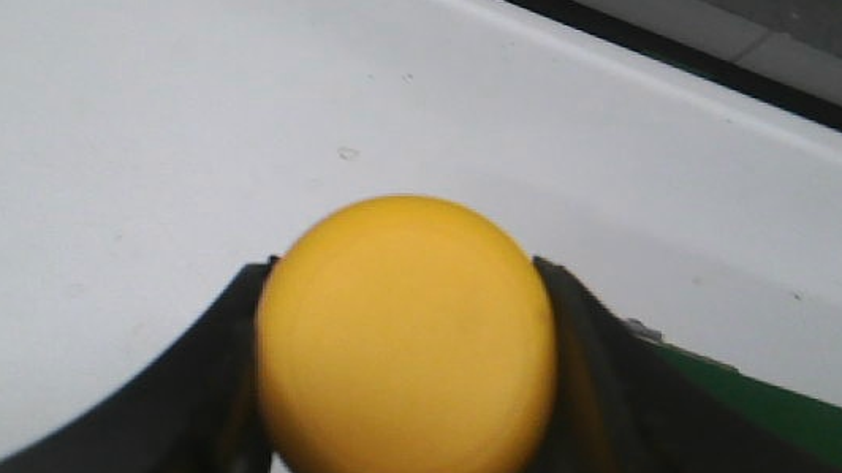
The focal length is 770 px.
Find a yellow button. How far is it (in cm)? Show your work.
Position in the image: (405, 331)
Endpoints: (258, 359), (554, 359)
Apparent size = 554 - 258 = 296 px
Physical size: about 3.8 cm
Distance = focal length * physical size / apparent size = 770 * 3.8 / 296 = 9.9 cm
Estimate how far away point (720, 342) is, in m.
0.366
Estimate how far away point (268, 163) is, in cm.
35.1
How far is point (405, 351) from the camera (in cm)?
9.7
